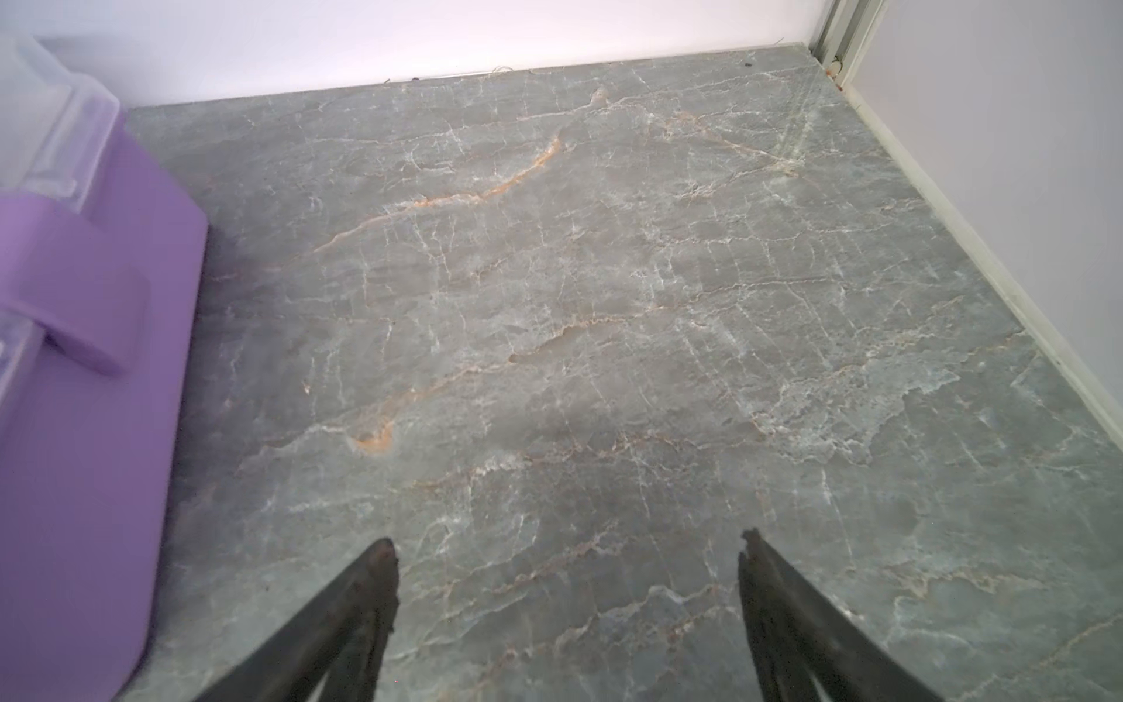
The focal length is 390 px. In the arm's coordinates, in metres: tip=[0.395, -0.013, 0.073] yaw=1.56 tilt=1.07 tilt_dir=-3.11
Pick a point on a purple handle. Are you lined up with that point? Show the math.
Purple handle: at (95, 288)
Spot straight below the gripper: (576, 589)
Gap right in the picture: about -0.187 m
Gap up in the picture: about 0.090 m
Picture right, in the arm's axes = (cos(yaw), sin(yaw)) = (cos(1.56), sin(1.56)) = (0.011, 1.000)
Picture up, in the arm's axes = (-sin(yaw), cos(yaw)) = (-1.000, 0.011)
Move = gap right * picture right + gap up * picture up = -0.187 * (0.011, 1.000) + 0.090 * (-1.000, 0.011) = (-0.092, -0.186) m
Goal = tip + move = (0.395, -0.013) + (-0.092, -0.186) = (0.303, -0.199) m
Distance to move = sqrt((-0.092)^2 + (-0.186)^2) = 0.208 m
Lined up (within 0.02 m)? 0.208 >= 0.02, so no
